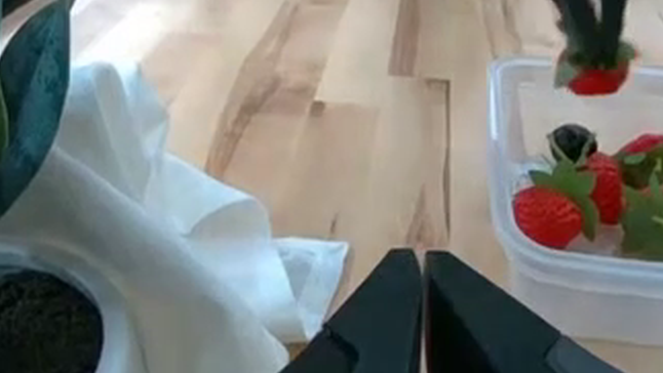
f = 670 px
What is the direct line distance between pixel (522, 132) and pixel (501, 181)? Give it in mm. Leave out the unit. 115
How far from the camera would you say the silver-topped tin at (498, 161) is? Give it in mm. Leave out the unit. silver-topped tin not found
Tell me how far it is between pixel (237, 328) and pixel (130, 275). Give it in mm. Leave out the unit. 34
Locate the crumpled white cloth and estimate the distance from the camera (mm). (171, 249), 190 millimetres
